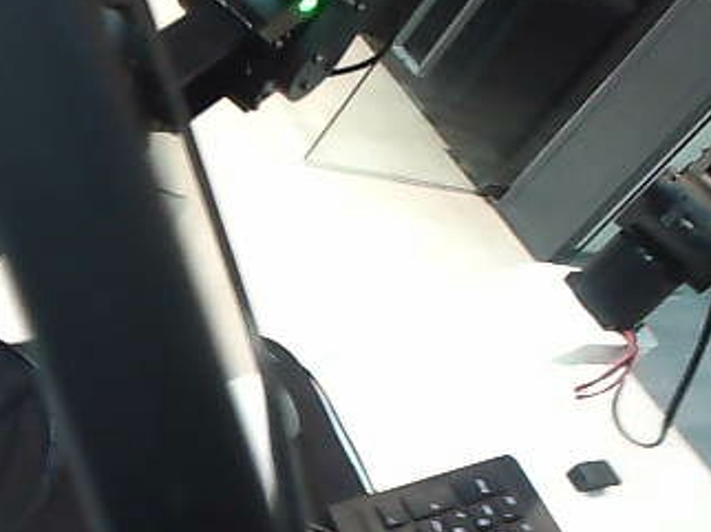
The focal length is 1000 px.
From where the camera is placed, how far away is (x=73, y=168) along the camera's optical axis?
0.068 m

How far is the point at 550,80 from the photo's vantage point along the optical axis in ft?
11.004

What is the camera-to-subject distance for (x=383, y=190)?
9.296 feet

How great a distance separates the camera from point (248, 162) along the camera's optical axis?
2474 mm

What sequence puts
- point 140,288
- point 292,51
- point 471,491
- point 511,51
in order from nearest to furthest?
point 140,288 → point 292,51 → point 471,491 → point 511,51

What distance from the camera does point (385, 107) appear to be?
3.301m

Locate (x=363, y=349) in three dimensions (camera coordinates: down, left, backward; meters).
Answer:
(0.061, -0.005, -0.736)

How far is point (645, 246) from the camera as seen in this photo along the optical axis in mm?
768

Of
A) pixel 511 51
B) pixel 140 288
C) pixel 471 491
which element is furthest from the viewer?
pixel 511 51

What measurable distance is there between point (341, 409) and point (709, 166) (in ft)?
1.076

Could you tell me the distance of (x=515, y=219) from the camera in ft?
11.250

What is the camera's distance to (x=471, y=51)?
333.1cm

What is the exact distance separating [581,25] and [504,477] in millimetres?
2811

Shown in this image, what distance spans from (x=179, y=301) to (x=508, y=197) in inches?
135.19

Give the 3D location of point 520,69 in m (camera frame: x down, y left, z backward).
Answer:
(-0.651, -0.542, -3.343)

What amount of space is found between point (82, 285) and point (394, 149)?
3.062 m

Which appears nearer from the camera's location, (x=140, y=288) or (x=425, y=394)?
(x=140, y=288)

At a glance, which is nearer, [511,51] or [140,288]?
[140,288]

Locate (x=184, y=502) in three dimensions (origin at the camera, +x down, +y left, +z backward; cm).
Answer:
(1.7, 1.3, -7.4)

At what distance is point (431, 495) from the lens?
0.643 metres

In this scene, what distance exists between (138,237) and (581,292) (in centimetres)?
76.5

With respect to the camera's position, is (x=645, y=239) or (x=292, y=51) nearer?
(x=292, y=51)

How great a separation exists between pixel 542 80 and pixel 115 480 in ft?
11.161
